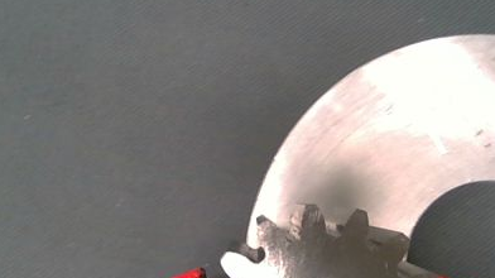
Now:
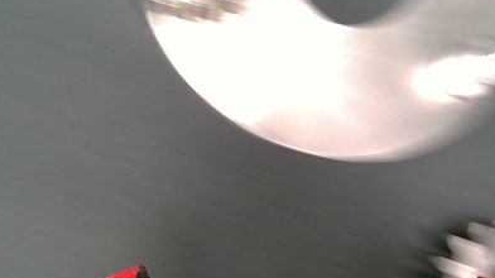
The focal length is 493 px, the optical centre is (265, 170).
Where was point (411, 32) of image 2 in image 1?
out of view
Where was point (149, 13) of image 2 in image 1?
out of view
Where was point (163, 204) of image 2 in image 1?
out of view
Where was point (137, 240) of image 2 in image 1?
out of view
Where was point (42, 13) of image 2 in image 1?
out of view
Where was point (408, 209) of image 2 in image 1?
out of view
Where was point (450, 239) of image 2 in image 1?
out of view
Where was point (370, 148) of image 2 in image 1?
out of view
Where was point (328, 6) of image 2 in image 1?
out of view
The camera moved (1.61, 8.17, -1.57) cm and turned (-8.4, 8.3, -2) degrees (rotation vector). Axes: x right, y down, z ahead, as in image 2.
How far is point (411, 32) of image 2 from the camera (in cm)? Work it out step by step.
In image 1: out of view, so can't triangulate
Depth by eye: about 16.0 cm
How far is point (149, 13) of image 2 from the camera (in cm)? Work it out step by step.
In image 1: out of view, so can't triangulate
Depth by eye: about 14.6 cm
